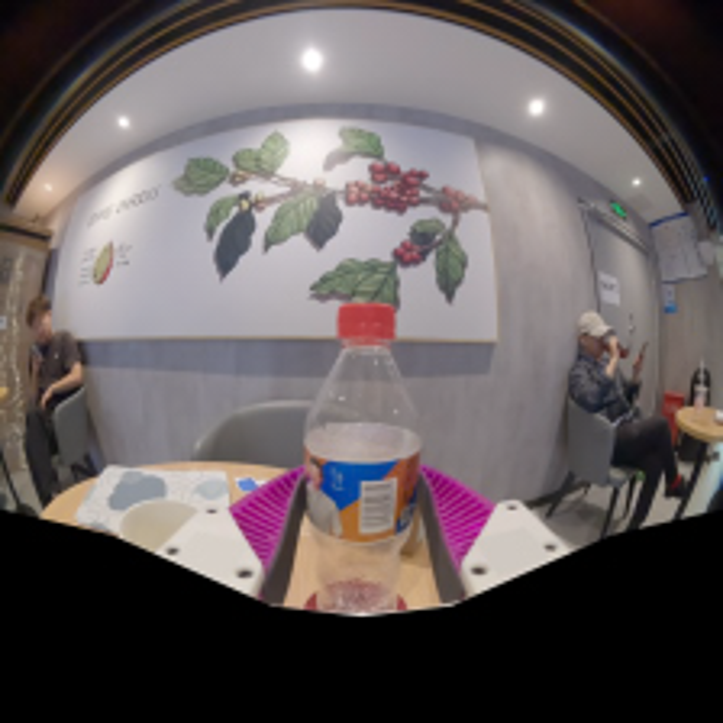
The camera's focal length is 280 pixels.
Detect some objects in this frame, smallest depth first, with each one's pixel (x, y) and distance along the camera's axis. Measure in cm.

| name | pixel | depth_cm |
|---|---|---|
| round wooden table | [417, 589] | 19.9 |
| gray chair | [272, 430] | 105.7 |
| coffee plant wall picture | [253, 234] | 112.1 |
| white cap | [589, 324] | 119.8 |

